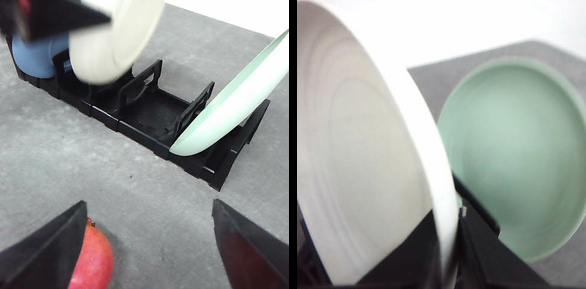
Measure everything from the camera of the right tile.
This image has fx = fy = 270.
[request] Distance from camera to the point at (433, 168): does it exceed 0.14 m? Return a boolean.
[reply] False
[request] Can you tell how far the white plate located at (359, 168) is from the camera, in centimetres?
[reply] 20.0 cm.
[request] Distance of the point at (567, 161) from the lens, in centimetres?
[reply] 26.1 cm.
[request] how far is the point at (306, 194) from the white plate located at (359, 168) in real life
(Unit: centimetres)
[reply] 7.7 cm.
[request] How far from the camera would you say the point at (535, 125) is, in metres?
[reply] 0.286 m.
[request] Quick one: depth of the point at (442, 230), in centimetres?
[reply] 9.3 cm.
